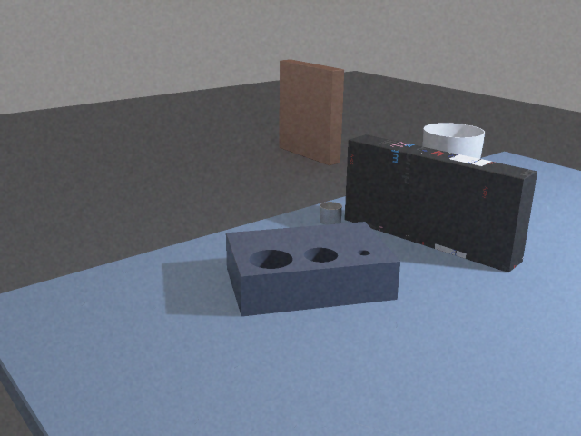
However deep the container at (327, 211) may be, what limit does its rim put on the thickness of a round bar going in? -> about 2.9 cm
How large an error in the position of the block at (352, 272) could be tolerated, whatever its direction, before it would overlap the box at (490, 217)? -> about 7.8 cm
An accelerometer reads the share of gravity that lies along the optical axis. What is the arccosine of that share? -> about 68 deg
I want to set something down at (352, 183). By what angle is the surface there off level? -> about 90 deg
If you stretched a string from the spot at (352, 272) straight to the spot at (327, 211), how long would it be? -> about 21.8 cm
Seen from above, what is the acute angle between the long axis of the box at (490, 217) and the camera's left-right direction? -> about 42 deg
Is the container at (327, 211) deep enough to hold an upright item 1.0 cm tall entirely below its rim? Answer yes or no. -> yes
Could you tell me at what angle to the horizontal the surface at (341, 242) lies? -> about 0 deg
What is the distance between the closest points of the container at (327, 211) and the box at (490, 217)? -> about 0.5 cm
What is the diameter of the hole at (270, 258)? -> about 4.6 cm
